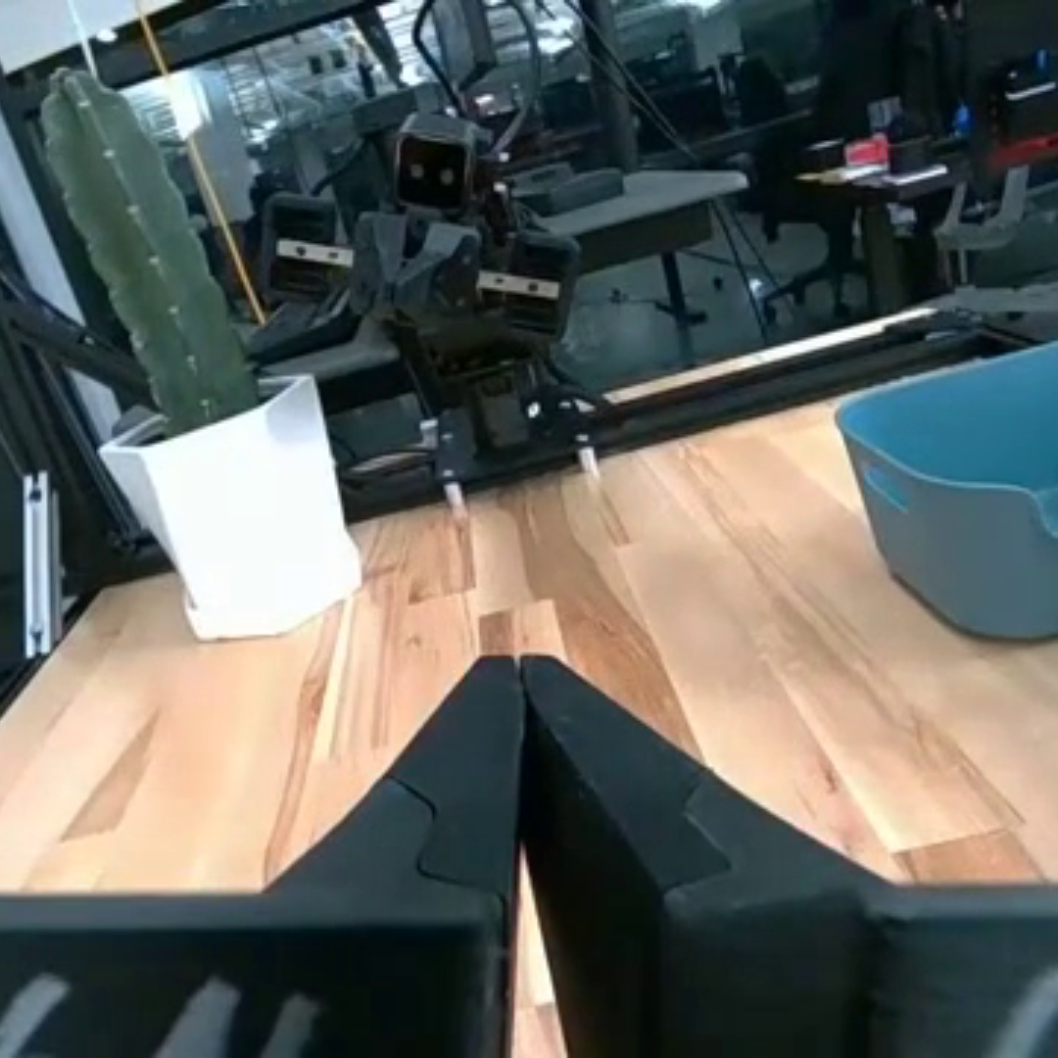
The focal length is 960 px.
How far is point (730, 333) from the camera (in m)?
3.510
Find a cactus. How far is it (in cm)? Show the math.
Position in the image: (127, 207)
Endpoints: (96, 266), (189, 224)
Apparent span = √((189 - 96)² + (266 - 224)²) = 102 px
Physical span ≈ 6.3 cm
Distance from the camera = focal length · physical span / apparent span = 960 · 6.3 / 102 = 59.3 cm
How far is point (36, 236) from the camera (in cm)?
335.8
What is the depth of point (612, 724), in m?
0.085
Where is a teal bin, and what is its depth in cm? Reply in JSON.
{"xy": [1015, 451], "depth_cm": 48.1}
